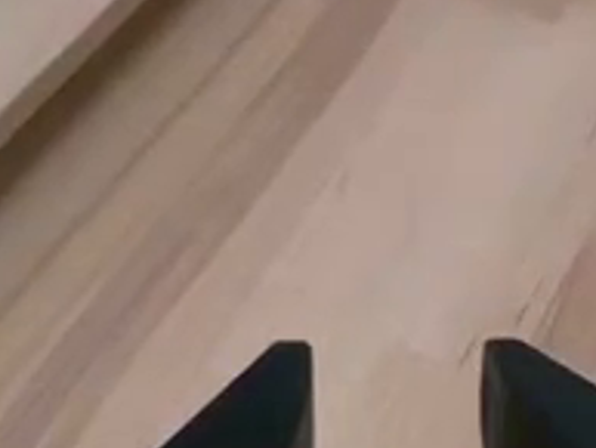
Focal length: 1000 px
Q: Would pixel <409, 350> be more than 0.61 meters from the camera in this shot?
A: No
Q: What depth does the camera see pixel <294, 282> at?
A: Roughly 0.338 meters.
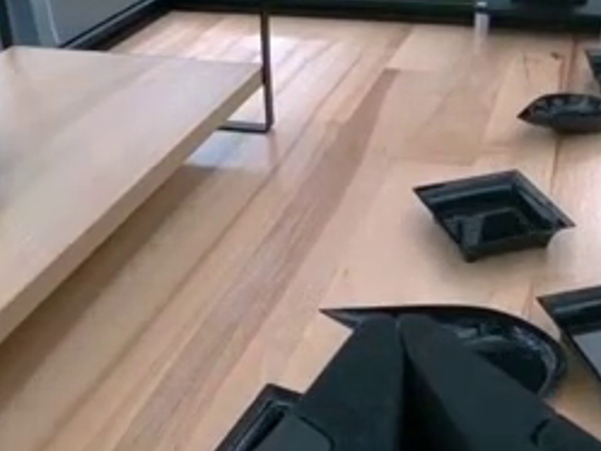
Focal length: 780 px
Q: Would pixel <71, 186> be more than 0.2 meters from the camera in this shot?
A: Yes
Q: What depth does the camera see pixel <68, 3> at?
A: Roughly 3.092 meters.
